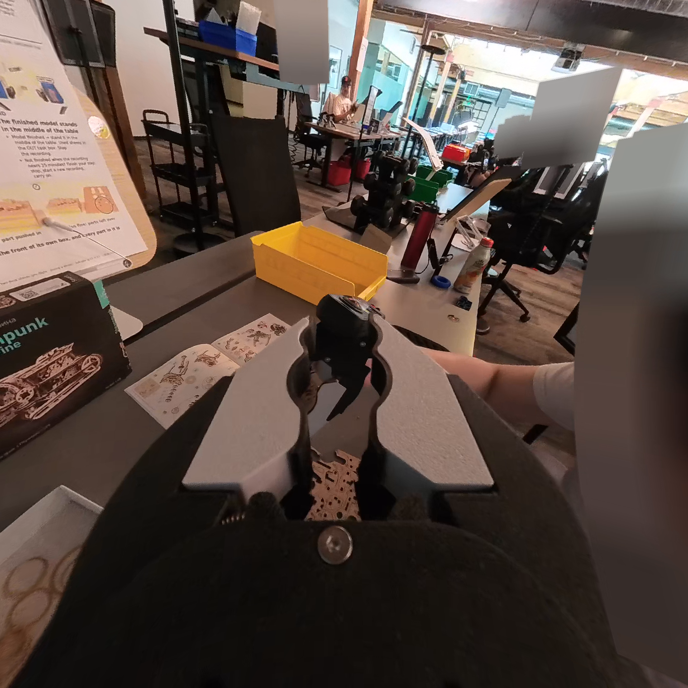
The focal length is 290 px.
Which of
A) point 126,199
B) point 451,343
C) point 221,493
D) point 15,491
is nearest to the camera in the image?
point 221,493

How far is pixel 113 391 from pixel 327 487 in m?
0.342

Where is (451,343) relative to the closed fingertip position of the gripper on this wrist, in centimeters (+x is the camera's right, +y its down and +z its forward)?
(26.1, 1.3, 54.9)

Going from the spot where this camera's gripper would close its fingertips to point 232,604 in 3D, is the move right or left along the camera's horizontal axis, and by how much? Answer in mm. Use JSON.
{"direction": "left", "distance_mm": 16}

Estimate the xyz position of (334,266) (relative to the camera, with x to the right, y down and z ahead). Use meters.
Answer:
(-0.028, -0.227, 0.842)

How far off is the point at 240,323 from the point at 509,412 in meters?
0.528

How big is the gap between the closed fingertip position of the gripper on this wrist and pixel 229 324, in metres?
0.493

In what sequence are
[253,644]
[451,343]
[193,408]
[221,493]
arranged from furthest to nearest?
[451,343] → [193,408] → [221,493] → [253,644]

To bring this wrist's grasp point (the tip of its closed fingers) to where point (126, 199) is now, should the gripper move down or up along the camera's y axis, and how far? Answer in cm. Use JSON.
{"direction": "up", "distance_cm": 20.5}

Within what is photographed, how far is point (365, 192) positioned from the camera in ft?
14.716

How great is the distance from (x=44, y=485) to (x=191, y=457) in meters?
0.412

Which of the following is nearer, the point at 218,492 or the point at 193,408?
the point at 218,492

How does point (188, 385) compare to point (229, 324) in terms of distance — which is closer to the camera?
point (188, 385)

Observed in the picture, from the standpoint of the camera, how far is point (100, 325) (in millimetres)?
370

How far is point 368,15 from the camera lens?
4678mm

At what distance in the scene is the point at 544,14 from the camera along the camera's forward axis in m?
4.144

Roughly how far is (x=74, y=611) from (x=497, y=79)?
23.786 ft

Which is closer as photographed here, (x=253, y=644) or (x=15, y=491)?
(x=253, y=644)

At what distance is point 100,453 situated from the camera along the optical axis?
14.11 inches

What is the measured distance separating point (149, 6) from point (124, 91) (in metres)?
1.037

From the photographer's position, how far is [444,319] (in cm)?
78.0

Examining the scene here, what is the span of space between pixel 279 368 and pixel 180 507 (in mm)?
48

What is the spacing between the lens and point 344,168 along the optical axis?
436.4 centimetres

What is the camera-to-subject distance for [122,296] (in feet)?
1.916

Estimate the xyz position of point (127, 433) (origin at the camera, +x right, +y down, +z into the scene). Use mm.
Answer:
(-287, 119, 383)

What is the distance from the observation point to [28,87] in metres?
0.332

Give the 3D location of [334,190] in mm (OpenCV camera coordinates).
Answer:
(-136, -2297, 4308)
